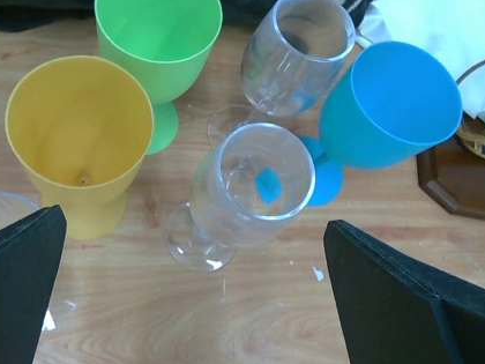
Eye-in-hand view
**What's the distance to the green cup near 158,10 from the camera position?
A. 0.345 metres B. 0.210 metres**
A. 0.345 metres

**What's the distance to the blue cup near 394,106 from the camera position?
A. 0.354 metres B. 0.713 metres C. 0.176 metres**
A. 0.354 metres

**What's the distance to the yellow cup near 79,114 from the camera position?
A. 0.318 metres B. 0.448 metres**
A. 0.318 metres

